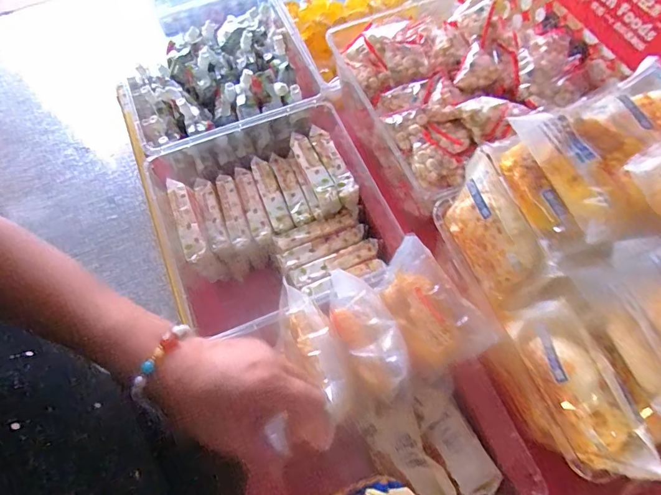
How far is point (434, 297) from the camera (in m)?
0.445
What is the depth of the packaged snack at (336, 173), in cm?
64.8
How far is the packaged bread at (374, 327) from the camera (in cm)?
44.4
